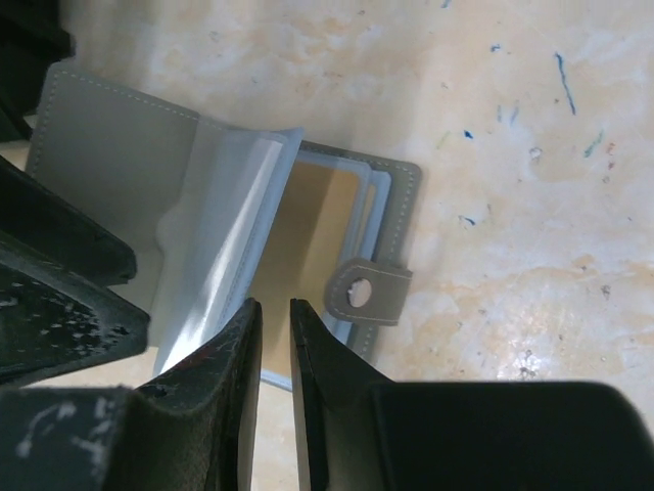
Which is the more faraway one, the spot at pixel (78, 326) or the tan credit card seen at (315, 224)?
Answer: The tan credit card seen at (315, 224).
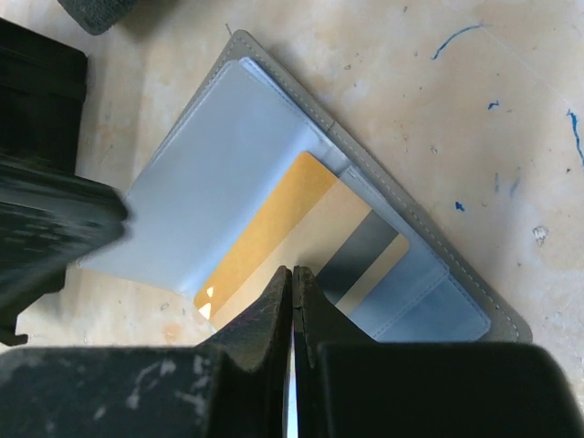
Which is the more faraway one, the spot at pixel (44, 213) or the spot at pixel (510, 200)?
Answer: The spot at pixel (510, 200).
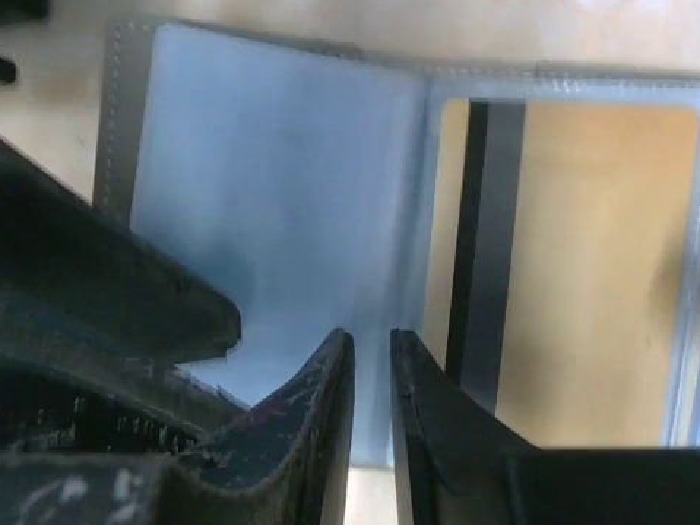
Which is the more faraway one, the spot at pixel (399, 41) or the tan card seen at (602, 253)?
Answer: The spot at pixel (399, 41).
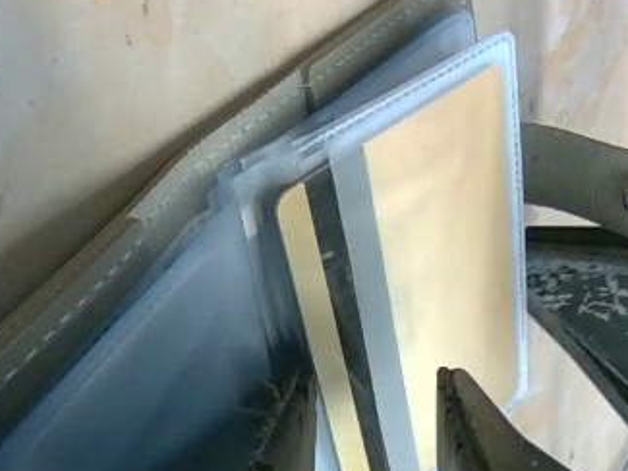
Which is the more faraway one, the gold card seen at (418, 263) or the spot at pixel (567, 246)?
Answer: The spot at pixel (567, 246).
